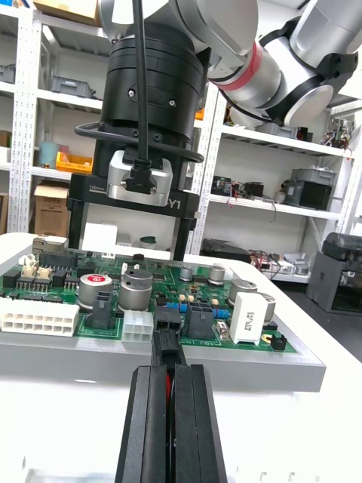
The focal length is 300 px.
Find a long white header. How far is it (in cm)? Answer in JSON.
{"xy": [37, 317], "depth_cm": 14.0}
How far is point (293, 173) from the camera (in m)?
2.961
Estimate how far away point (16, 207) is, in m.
2.287
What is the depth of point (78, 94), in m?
2.243
